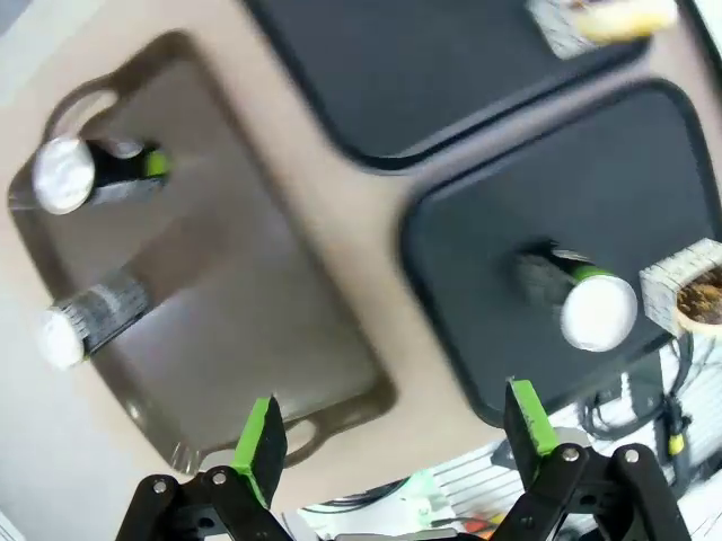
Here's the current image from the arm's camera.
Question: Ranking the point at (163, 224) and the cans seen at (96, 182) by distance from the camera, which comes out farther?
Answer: the point at (163, 224)

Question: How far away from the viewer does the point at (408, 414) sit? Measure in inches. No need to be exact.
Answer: 15in

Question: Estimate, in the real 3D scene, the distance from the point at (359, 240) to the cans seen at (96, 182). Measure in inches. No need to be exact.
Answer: 8in

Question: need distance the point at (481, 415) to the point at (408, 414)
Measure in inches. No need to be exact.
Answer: 3in

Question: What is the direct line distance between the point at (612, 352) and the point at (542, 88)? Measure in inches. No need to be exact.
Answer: 11in

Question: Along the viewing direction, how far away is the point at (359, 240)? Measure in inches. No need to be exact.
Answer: 14in

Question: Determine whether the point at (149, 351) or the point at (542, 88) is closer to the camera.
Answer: the point at (542, 88)

